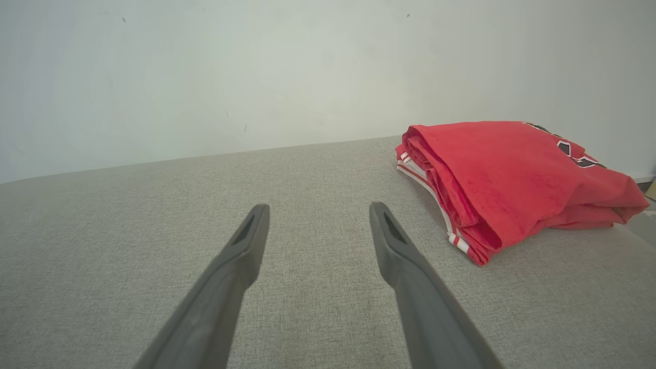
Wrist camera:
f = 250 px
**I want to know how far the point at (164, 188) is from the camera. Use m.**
approx. 0.332 m

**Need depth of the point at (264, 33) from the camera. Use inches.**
approx. 20.0 in

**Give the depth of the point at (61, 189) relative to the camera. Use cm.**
approx. 34.8 cm

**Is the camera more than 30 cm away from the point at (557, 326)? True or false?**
false

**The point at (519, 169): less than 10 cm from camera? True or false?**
false

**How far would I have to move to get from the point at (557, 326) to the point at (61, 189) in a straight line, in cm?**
approx. 57.8 cm

